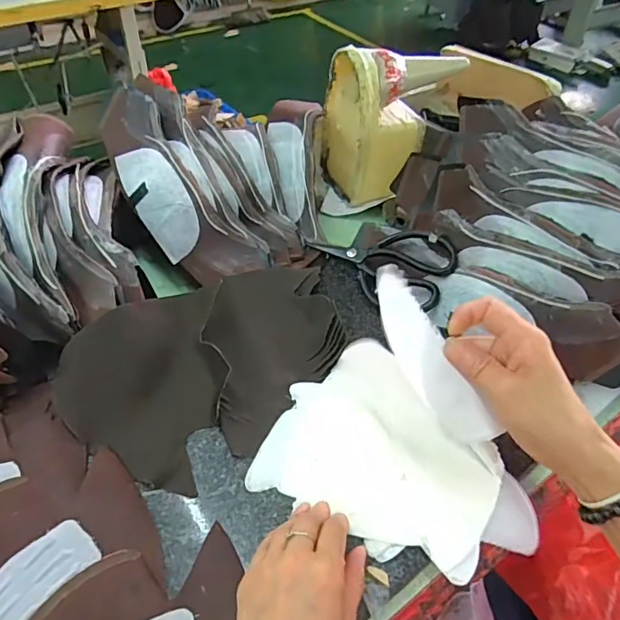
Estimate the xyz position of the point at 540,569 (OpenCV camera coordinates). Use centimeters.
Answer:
(25.2, 28.4, 55.1)

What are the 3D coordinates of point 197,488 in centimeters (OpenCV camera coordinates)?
(-9.3, 14.7, 41.6)

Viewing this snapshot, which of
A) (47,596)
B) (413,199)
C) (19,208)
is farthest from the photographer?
(413,199)

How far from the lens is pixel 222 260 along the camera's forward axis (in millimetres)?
579

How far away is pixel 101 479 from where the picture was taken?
41.5cm

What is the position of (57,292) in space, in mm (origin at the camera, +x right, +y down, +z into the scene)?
(-238, -17, 475)

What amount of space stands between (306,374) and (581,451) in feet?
0.793

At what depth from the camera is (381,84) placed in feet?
2.024

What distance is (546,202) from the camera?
1.682 ft

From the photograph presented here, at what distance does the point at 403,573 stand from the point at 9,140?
0.549m

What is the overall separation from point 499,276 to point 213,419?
309 millimetres

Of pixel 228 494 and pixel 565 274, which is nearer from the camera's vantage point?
pixel 228 494

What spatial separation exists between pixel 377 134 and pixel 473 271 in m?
0.239

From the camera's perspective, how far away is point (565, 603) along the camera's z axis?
52.0 cm

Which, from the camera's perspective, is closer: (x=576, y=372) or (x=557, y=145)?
(x=576, y=372)

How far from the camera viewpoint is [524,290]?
486 millimetres

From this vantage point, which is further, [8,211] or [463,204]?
[463,204]

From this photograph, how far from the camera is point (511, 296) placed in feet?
1.598

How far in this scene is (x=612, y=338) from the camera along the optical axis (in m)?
0.479

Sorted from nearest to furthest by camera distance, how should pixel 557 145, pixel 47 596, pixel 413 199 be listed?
pixel 47 596
pixel 557 145
pixel 413 199

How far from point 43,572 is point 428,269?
449 mm

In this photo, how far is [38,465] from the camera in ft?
1.351

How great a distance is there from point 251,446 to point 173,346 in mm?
122
